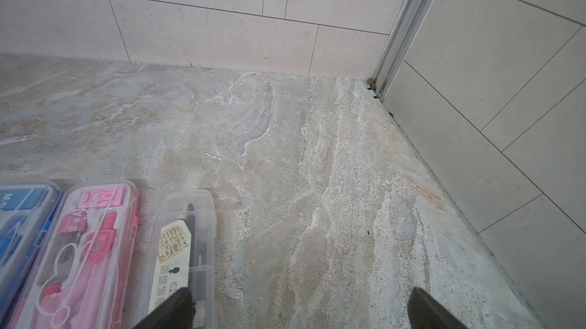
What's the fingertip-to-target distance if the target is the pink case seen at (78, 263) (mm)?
~161 millimetres
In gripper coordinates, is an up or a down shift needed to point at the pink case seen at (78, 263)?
down
